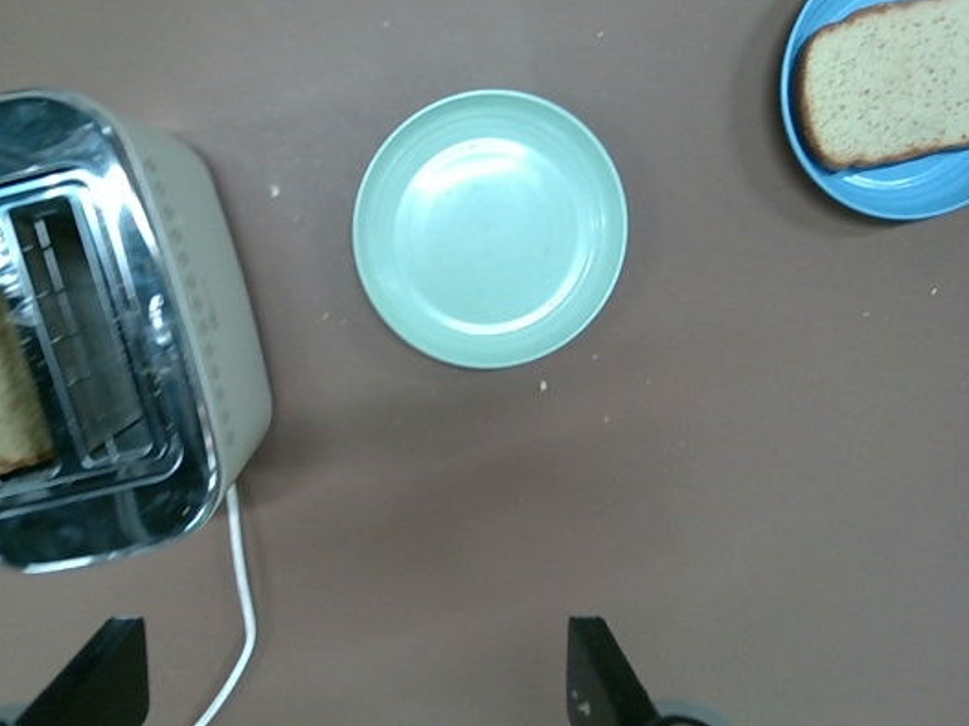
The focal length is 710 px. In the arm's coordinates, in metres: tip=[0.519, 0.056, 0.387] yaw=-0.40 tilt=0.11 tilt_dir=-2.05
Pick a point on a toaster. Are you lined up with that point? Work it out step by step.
Toaster: at (206, 337)
Spot straight below the gripper: (396, 341)
Gap right in the image ≈ -0.105 m
Gap up in the image ≈ 0.028 m
Image right, in the arm's axes = (cos(yaw), sin(yaw)) = (cos(-0.40), sin(-0.40)) = (0.921, -0.389)
Image up, in the arm's axes = (-sin(yaw), cos(yaw)) = (0.389, 0.921)
Move = gap right × image right + gap up × image up = -0.105 × (0.921, -0.389) + 0.028 × (0.389, 0.921) = (-0.086, 0.067) m
New position = tip + move = (0.519, 0.056) + (-0.086, 0.067) = (0.433, 0.123) m
Length of the move = √((-0.086)² + 0.067²) = 0.109 m
Lined up (within 0.02 m)? 0.109 ≥ 0.02, so no
